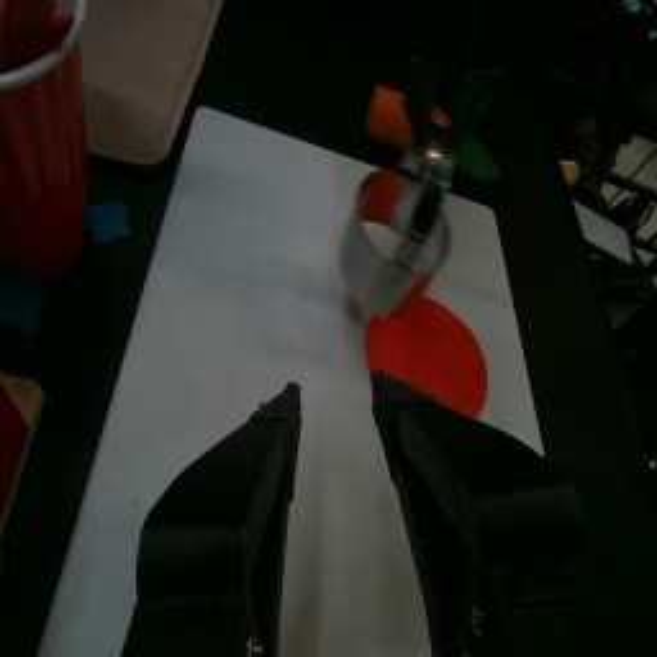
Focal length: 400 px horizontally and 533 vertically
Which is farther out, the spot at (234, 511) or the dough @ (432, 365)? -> The dough @ (432, 365).
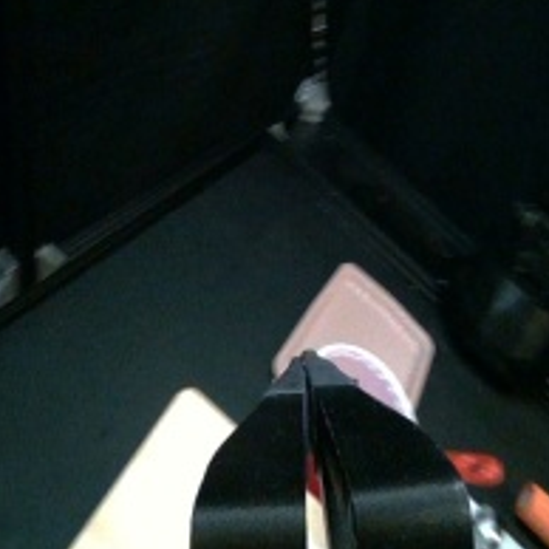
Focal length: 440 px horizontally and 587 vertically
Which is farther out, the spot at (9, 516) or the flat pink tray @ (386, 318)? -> The flat pink tray @ (386, 318).
